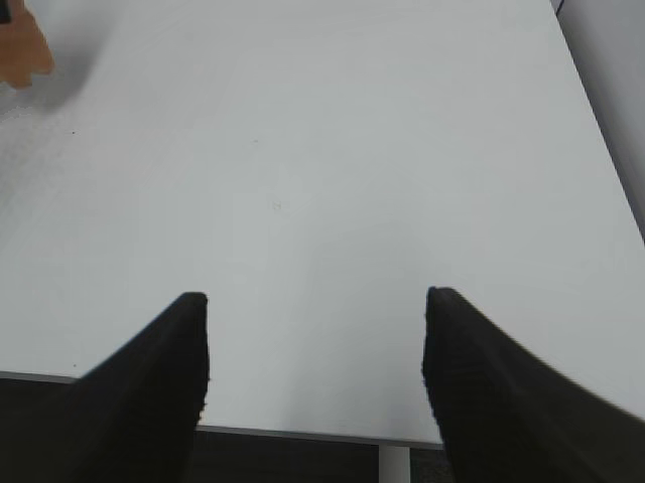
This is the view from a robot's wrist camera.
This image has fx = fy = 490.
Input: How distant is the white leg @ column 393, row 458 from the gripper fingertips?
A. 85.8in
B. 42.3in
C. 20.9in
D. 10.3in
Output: D
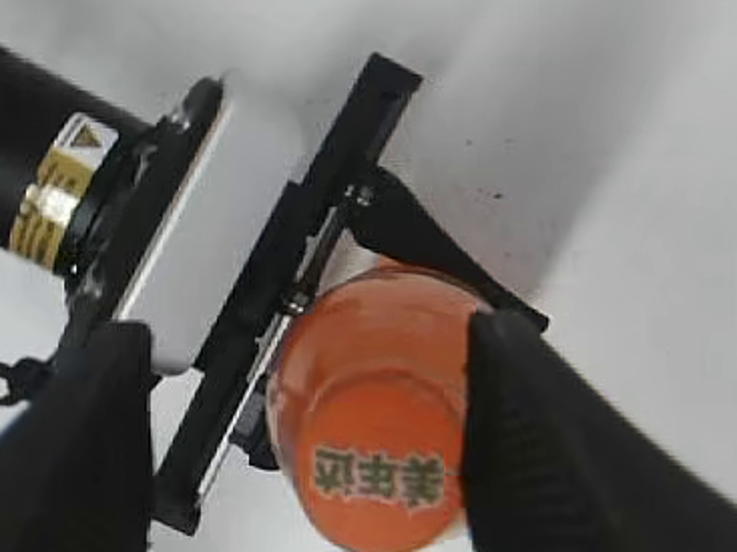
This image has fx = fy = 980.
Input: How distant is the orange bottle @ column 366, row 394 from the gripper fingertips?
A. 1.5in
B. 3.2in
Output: A
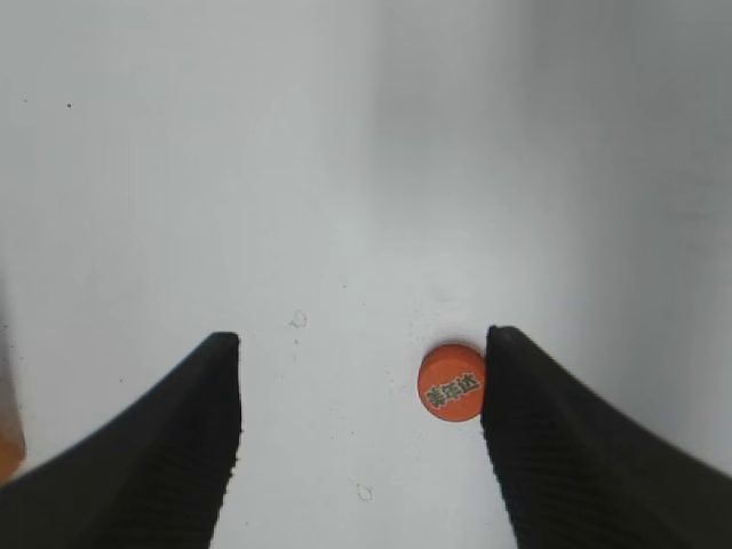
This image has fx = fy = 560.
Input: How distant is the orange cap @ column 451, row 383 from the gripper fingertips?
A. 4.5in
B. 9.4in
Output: A
